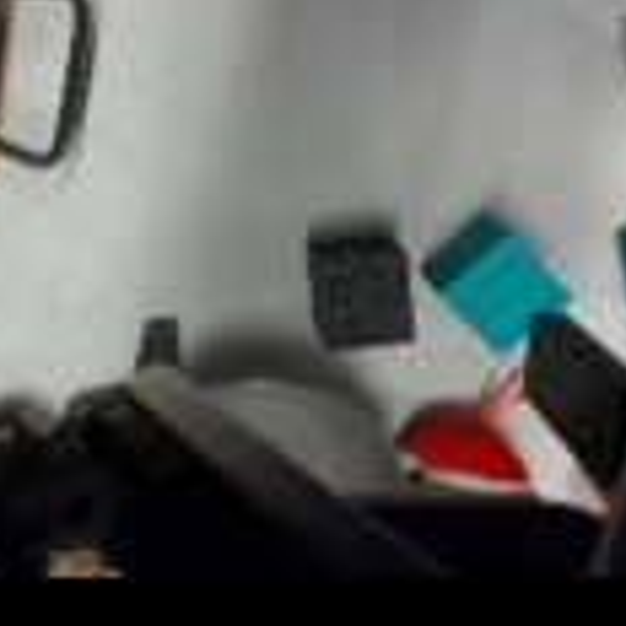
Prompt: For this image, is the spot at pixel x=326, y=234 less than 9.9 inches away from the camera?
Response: Nope.

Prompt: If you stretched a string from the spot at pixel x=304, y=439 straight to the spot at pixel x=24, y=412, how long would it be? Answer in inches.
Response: 7.8 inches.

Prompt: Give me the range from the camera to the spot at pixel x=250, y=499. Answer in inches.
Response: 3.2 inches.

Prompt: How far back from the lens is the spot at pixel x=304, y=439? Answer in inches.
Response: 18.6 inches.

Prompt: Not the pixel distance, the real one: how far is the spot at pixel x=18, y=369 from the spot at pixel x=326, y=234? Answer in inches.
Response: 9.2 inches.

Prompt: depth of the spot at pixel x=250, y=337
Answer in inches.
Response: 17.7 inches.

